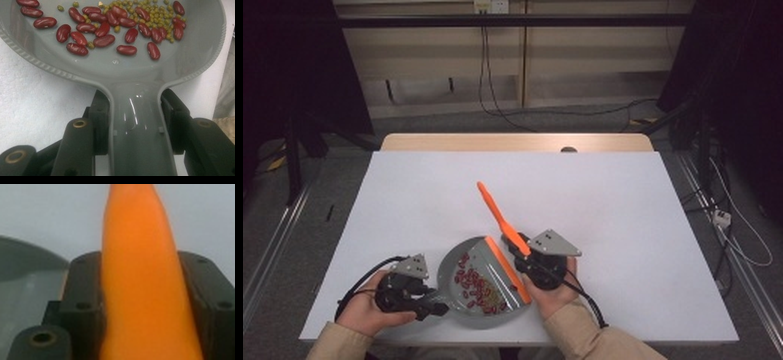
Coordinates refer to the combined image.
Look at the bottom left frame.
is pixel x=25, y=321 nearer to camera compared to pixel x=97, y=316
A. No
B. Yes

A.

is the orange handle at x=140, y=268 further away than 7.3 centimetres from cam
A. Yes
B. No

A.

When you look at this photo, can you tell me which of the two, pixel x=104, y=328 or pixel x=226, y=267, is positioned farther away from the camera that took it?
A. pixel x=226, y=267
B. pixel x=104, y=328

A.

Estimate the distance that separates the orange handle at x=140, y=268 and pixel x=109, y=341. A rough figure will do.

2 centimetres

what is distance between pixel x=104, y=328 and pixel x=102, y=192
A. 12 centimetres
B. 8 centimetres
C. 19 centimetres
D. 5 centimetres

C.

